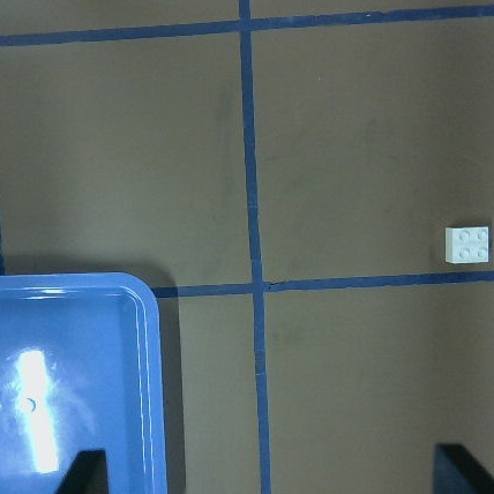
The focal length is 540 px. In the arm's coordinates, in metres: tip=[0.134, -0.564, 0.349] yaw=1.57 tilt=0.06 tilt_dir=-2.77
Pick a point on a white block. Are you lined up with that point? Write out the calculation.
White block: pixel (468, 242)
Going straight down, the gripper lands at: (249, 306)
Error right in the picture ~ 0.196 m
Error up in the picture ~ 0.057 m
Picture right, in the arm's axes = (cos(yaw), sin(yaw)) = (cos(1.57), sin(1.57)) = (0.001, 1.000)
Picture up, in the arm's axes = (-sin(yaw), cos(yaw)) = (-1.000, 0.001)
Move = error right * picture right + error up * picture up = 0.196 * (0.001, 1.000) + 0.057 * (-1.000, 0.001) = (-0.057, 0.196) m
Goal = tip + move = (0.134, -0.564) + (-0.057, 0.196) = (0.077, -0.368) m
Distance to move = sqrt((-0.057)**2 + 0.196**2) = 0.204 m
Lined up (within 0.02 m)? 0.204 >= 0.02, so no
